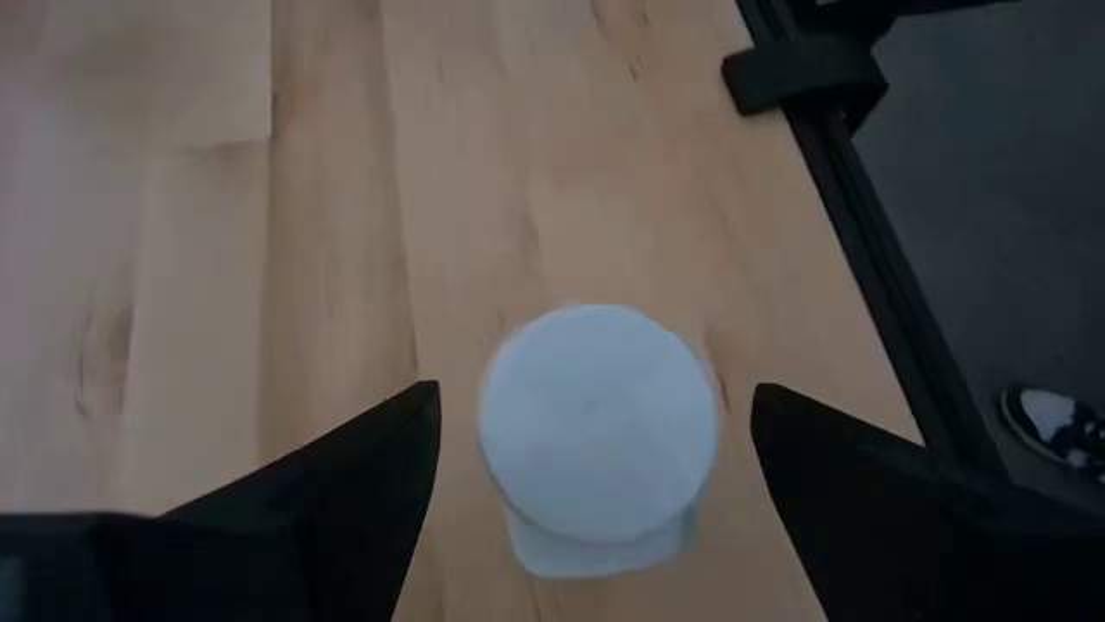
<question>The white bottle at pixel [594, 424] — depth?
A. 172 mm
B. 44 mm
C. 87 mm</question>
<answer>C.</answer>
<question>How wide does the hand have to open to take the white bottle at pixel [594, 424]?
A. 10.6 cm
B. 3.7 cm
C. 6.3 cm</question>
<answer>B.</answer>
